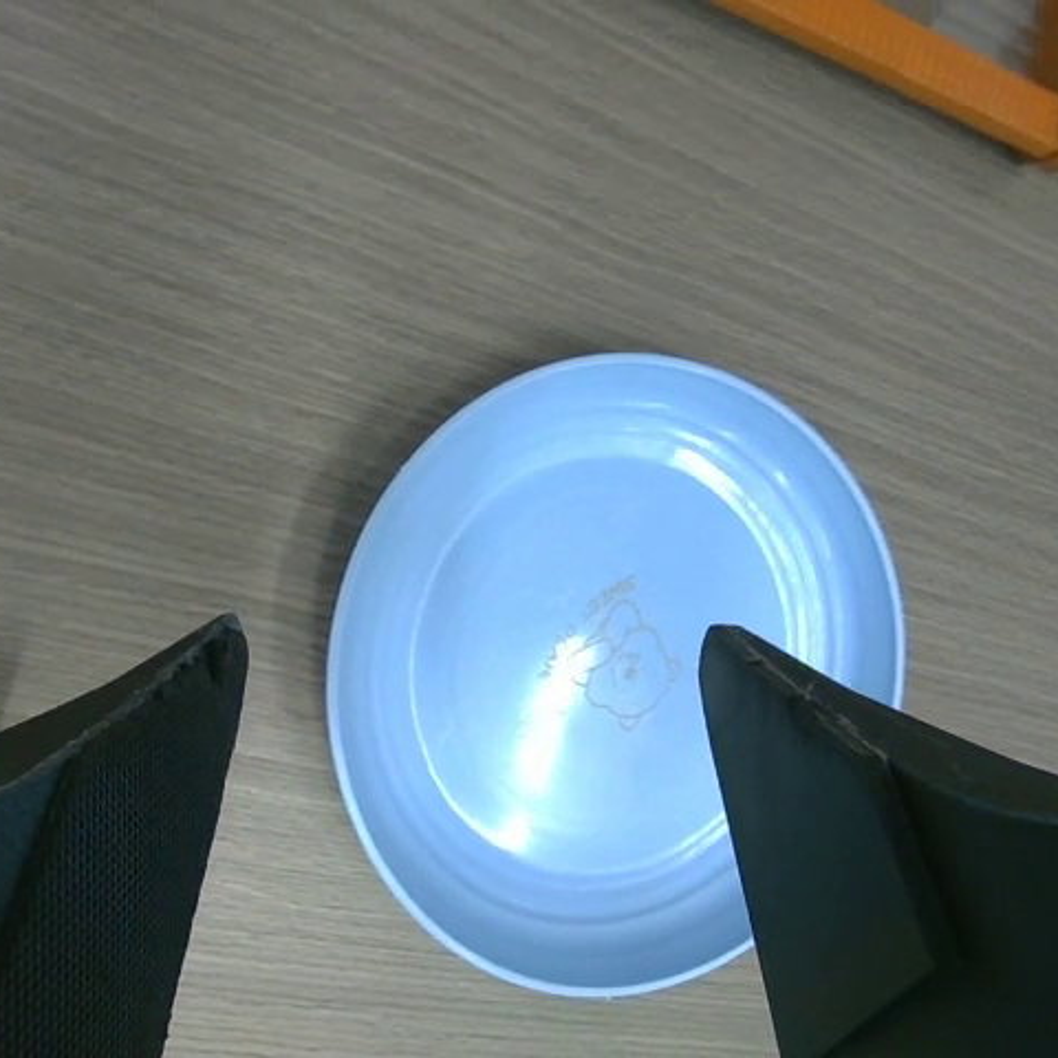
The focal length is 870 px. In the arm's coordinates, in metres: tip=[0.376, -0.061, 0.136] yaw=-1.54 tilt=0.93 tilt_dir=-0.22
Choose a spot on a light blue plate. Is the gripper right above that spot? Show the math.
Light blue plate: pixel (618, 505)
Going straight down, the gripper lands at: (369, 601)
Gap right in the image ≈ 0.084 m
Gap up in the image ≈ 0.029 m
Image right, in the arm's axes = (cos(yaw), sin(yaw)) = (cos(-1.54), sin(-1.54)) = (0.031, -1.000)
Image up, in the arm's axes = (-sin(yaw), cos(yaw)) = (1.000, 0.031)
Move = gap right × image right + gap up × image up = 0.084 × (0.031, -1.000) + 0.029 × (1.000, 0.031) = (0.032, -0.083) m
Goal = tip + move = (0.376, -0.061) + (0.032, -0.083) = (0.408, -0.144) m
Length of the move = √(0.032² + (-0.083)²) = 0.089 m
Lined up (within 0.02 m)? 0.089 ≥ 0.02, so no
